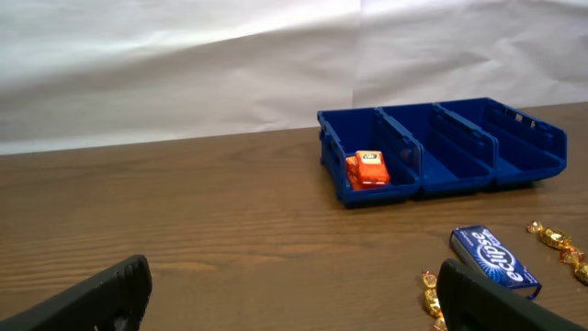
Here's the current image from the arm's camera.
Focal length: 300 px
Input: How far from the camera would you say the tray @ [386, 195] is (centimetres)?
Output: About 38 centimetres.
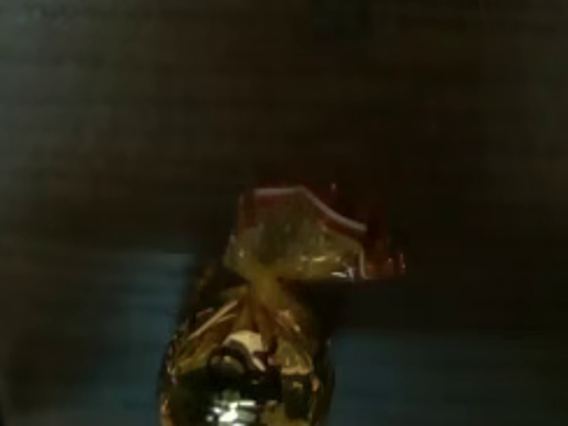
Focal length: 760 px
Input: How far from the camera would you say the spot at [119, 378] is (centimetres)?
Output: About 11 centimetres.
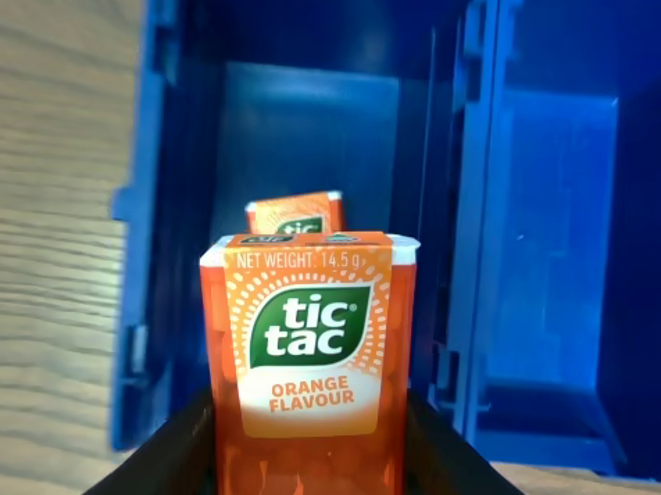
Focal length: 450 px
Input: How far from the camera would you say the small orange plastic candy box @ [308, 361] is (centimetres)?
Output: About 8 centimetres.
